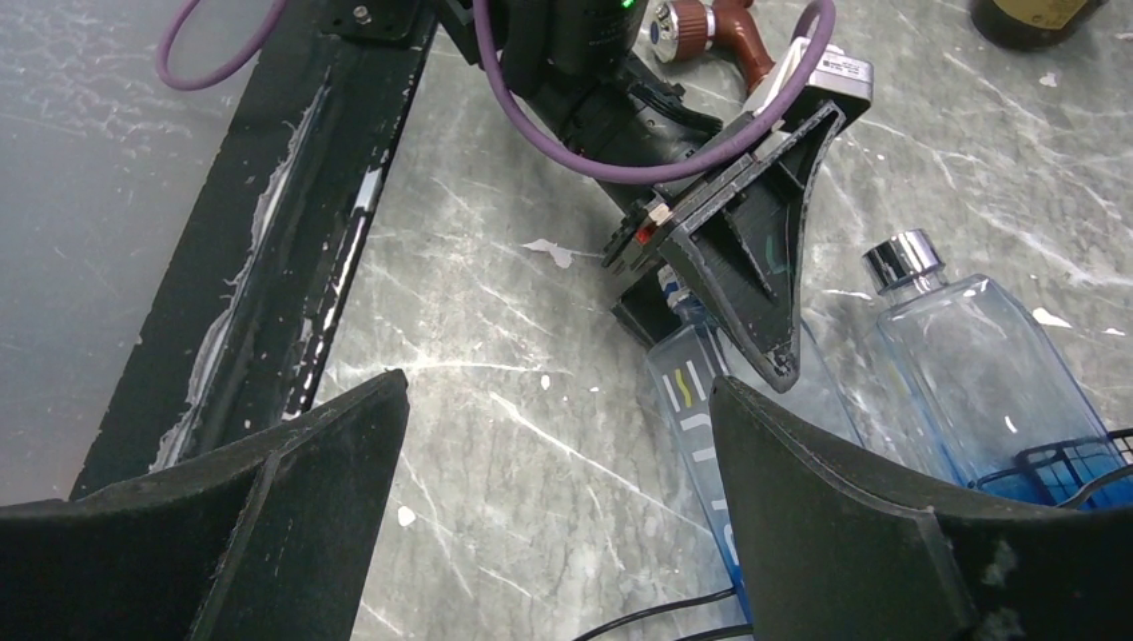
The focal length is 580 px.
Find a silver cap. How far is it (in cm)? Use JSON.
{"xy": [902, 259], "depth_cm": 28.5}
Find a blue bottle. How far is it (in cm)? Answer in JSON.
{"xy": [1005, 430], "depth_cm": 25.3}
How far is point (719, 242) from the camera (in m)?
0.24
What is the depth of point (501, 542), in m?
0.31
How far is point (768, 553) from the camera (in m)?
0.10
